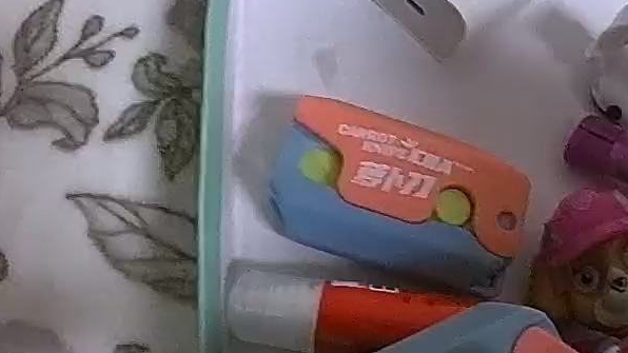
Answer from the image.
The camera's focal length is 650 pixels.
Question: Next: the tray or the small toy located at (370, 188), which is closer to the camera?
a: the small toy b: the tray
Answer: a

Question: How much is the width of the small toy located at (370, 188)?
a: 1.9 cm b: 4.0 cm c: 0.9 cm
Answer: b

Question: Could you tell me how long the small toy located at (370, 188) is in the real world?
a: 3.6 cm b: 1.9 cm c: 6.9 cm d: 13.1 cm
Answer: c

Question: What's the spatial distance between the tray located at (293, 21) and the small toy located at (370, 188)?
a: 7.5 cm b: 14.4 cm
Answer: a

